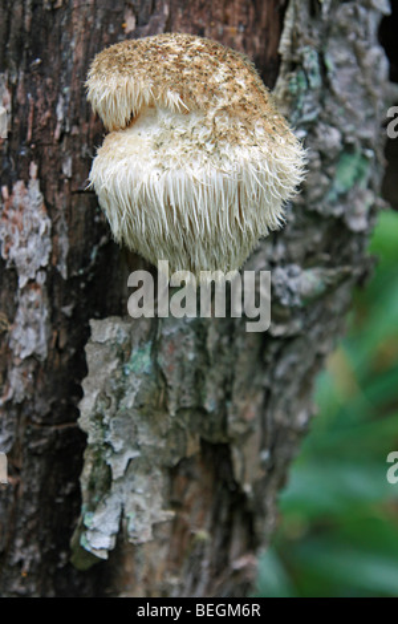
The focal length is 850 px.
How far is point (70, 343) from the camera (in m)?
0.623
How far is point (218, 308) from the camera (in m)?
0.650
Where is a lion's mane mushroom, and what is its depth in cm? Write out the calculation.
Location: (190, 152)
Edge pixels: (145, 40), (235, 268)
Apparent size = sqrt((235 - 145)**2 + (268 - 40)**2) = 245 px
Physical size ~ 15.0 cm
Distance = focal length * physical size / apparent size = 850 * 15.0 / 245 = 52.0 cm
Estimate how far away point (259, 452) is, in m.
0.751
